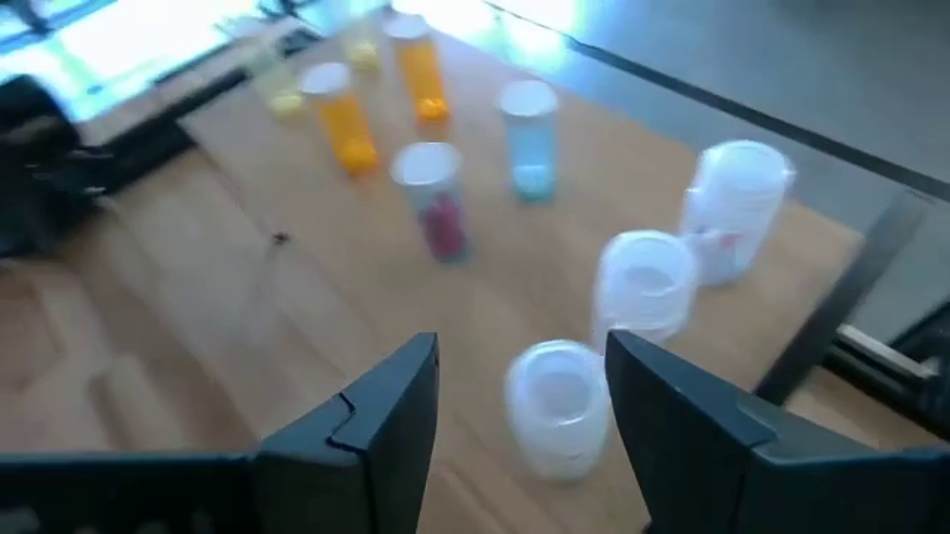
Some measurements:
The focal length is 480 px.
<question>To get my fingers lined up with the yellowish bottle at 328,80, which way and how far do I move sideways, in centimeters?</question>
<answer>9.2 cm to the left</answer>
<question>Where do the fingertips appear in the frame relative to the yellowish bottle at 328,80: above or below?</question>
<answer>Below</answer>
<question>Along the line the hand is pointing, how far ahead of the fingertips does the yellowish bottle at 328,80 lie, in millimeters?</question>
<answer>About 173 mm</answer>
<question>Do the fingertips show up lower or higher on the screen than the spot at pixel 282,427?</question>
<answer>Higher</answer>
